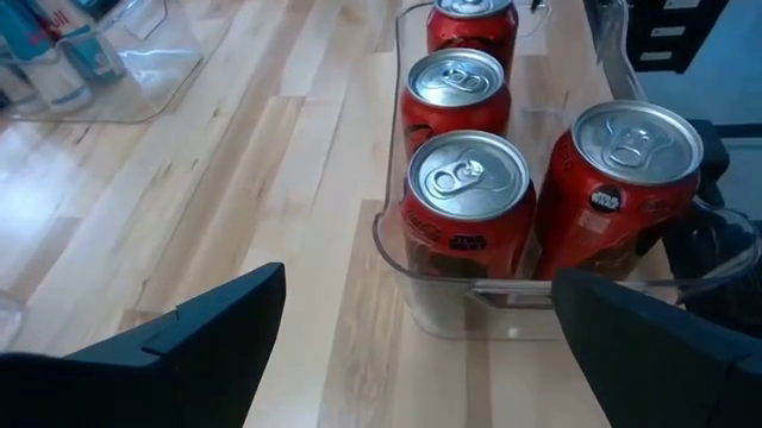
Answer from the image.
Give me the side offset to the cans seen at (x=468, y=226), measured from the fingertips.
2.6 centimetres right
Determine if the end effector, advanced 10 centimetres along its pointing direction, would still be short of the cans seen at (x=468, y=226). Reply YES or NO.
NO
